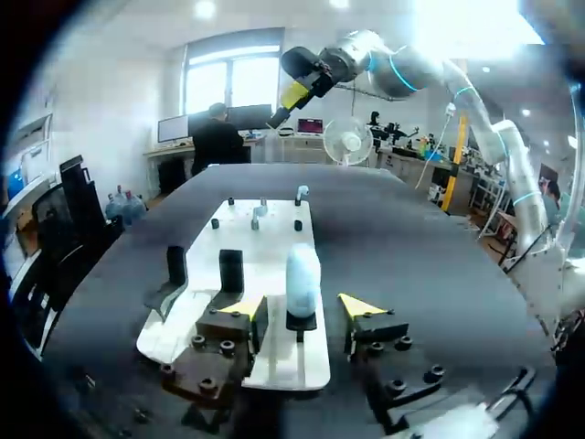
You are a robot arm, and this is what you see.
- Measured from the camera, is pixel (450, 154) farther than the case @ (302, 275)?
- yes
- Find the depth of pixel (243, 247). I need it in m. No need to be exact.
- approx. 0.22 m
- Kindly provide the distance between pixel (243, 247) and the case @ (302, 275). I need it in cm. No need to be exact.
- approx. 13 cm
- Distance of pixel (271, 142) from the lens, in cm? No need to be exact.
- approx. 250 cm
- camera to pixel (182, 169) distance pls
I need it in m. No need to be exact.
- approx. 2.52 m
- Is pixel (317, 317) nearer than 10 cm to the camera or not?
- no
